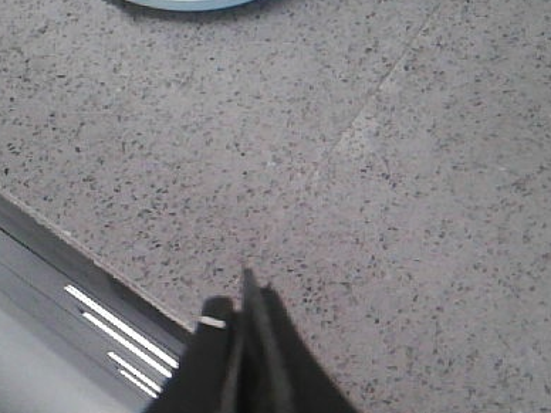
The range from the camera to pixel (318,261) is thirty-two centimetres.
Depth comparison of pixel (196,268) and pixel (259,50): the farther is pixel (259,50).
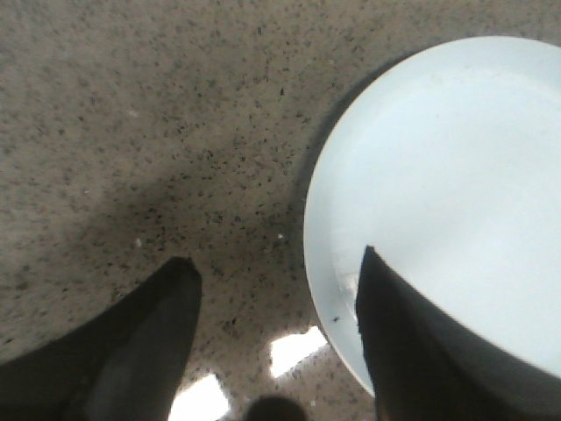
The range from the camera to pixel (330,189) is twenty centimetres.
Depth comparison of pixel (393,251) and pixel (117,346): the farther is pixel (393,251).
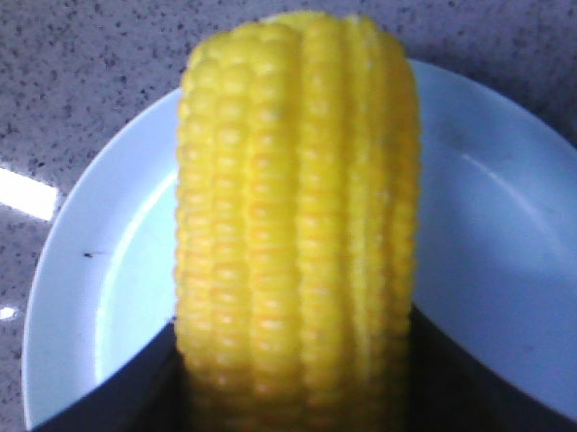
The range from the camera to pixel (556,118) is thirteen centimetres.
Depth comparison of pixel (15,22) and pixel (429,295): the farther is pixel (15,22).
